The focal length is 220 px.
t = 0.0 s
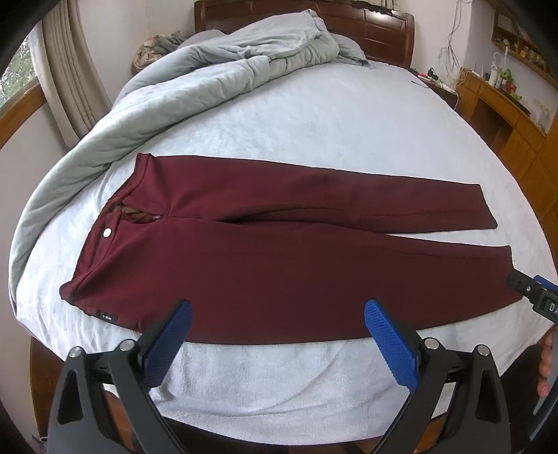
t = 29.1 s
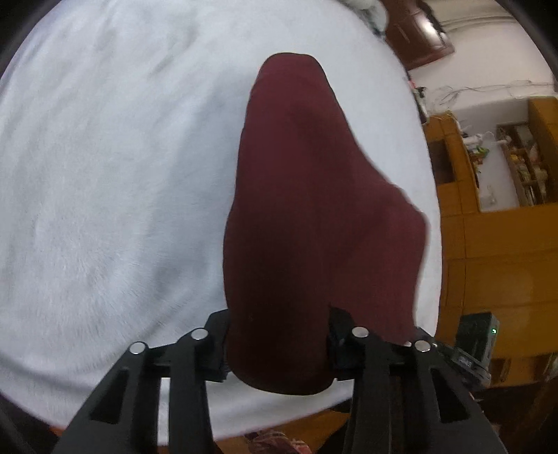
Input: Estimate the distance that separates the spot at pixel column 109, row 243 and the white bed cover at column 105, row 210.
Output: 0.019 m
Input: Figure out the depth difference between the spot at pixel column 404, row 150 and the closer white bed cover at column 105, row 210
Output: 0.394 m
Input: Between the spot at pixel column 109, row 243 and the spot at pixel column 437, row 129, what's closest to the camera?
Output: the spot at pixel column 109, row 243
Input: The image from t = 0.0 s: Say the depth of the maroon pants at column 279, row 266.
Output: 0.297 m
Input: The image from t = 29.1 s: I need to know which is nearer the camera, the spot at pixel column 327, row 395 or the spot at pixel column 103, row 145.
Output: the spot at pixel column 103, row 145
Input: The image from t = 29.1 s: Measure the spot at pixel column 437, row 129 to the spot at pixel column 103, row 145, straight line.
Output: 2.661 m
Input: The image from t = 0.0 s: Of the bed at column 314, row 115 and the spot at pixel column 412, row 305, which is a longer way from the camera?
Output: the bed at column 314, row 115
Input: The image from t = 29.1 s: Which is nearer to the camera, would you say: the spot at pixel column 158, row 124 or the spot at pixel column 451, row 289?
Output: the spot at pixel column 158, row 124
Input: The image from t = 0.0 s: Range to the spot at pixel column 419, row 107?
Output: 0.690 m
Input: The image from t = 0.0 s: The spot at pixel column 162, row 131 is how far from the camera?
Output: 0.549 m
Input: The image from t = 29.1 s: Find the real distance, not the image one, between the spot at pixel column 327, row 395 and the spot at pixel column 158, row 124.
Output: 0.299 m
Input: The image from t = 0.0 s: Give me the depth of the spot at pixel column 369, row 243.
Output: 0.321 m
